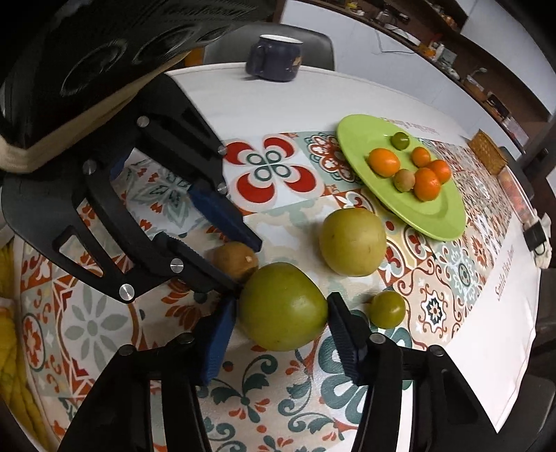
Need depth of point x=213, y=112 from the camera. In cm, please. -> 22.9 cm.
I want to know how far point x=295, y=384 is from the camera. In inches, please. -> 4.6 in.
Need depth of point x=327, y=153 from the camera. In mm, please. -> 227 mm.
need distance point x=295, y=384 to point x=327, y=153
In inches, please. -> 8.9 in.
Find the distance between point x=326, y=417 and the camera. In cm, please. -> 10.7 cm.
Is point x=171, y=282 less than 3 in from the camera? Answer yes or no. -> No.
